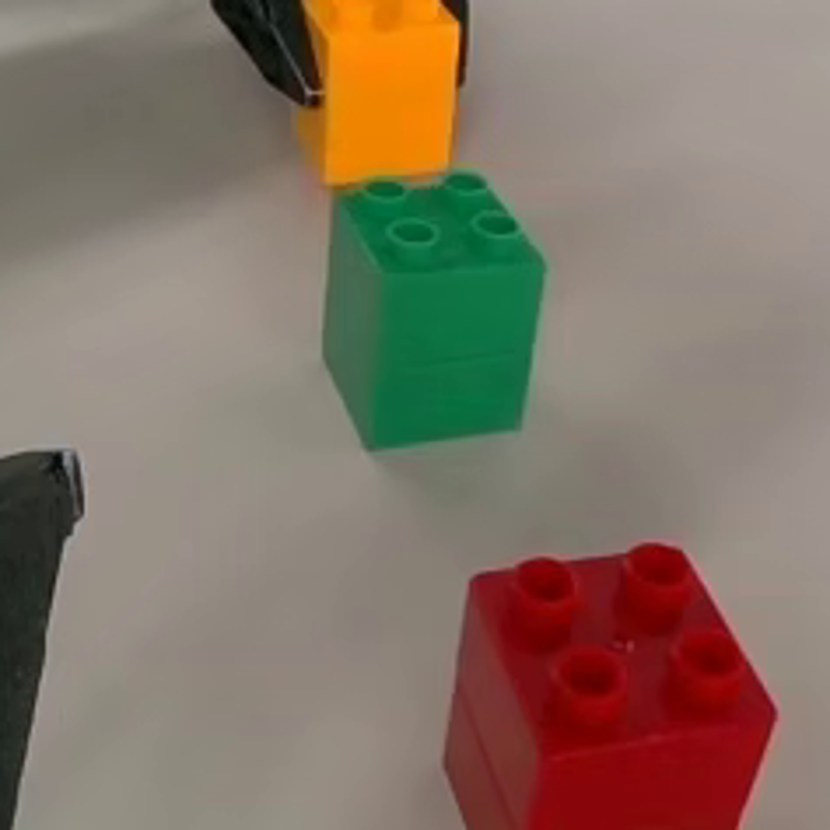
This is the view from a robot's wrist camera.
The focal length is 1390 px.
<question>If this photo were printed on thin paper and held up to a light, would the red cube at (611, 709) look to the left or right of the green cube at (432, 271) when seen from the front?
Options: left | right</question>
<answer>right</answer>
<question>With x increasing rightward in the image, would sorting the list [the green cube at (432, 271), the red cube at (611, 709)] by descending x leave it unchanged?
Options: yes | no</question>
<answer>no</answer>
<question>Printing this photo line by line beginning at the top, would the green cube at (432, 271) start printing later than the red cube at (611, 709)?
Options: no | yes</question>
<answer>no</answer>
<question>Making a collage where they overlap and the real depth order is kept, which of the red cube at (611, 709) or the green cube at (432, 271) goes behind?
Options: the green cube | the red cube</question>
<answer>the green cube</answer>
